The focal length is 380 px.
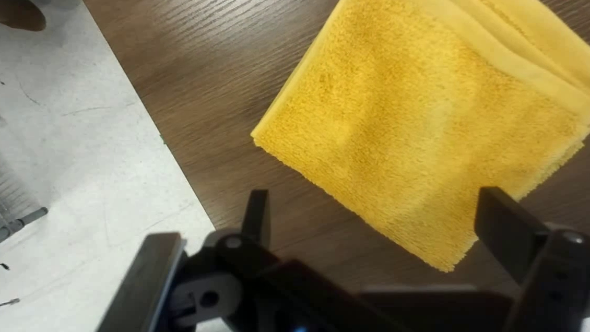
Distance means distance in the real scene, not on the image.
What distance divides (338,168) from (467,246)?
0.374 feet

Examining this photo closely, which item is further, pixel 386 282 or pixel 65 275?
pixel 65 275

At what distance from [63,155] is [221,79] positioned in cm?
108.5

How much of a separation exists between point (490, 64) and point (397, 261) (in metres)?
0.165

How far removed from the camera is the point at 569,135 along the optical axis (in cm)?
23.9

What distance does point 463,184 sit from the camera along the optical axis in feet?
0.883

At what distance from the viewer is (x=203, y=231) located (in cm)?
117.4

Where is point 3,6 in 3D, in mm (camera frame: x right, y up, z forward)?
(-686, 377, 926)

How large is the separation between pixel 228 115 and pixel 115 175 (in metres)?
0.990

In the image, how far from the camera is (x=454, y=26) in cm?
23.5

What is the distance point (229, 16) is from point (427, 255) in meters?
0.233

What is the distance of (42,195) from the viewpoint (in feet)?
4.034

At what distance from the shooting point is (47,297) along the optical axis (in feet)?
4.458

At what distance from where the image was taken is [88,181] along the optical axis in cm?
118.5

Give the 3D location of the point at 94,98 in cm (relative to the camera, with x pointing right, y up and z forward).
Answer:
(-56.2, 19.1, 109.8)

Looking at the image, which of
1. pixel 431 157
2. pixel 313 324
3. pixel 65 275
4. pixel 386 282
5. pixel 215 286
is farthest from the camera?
pixel 65 275

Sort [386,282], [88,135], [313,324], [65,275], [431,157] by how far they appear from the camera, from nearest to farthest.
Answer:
1. [313,324]
2. [431,157]
3. [386,282]
4. [88,135]
5. [65,275]

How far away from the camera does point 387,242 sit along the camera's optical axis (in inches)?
12.11

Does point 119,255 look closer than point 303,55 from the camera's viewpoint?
No

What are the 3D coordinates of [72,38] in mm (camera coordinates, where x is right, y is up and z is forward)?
(-600, 345, 1057)

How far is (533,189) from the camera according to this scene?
0.899ft

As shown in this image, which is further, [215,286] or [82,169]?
[82,169]

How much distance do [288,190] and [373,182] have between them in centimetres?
6.9
